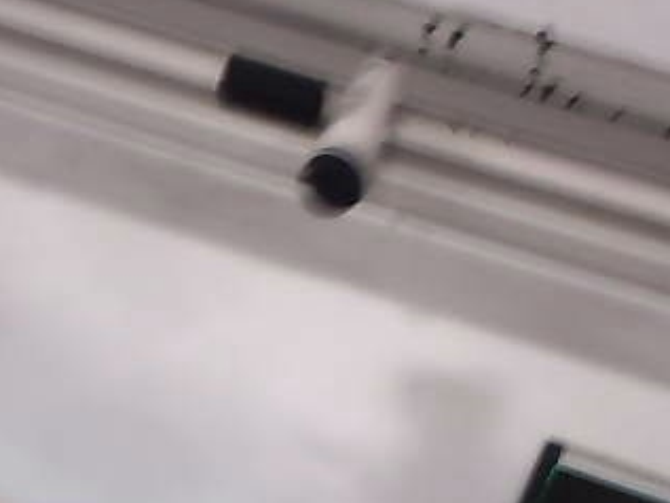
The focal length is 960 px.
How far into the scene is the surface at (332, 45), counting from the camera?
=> about 13.0 in
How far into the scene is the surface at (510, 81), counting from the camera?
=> about 12.6 in
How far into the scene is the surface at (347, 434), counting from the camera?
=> about 21.6 in
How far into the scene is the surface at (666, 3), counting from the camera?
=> about 11.9 in
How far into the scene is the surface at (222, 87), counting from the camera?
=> about 12.4 in
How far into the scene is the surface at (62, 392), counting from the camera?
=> about 23.6 in
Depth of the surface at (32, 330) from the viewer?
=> about 22.7 in
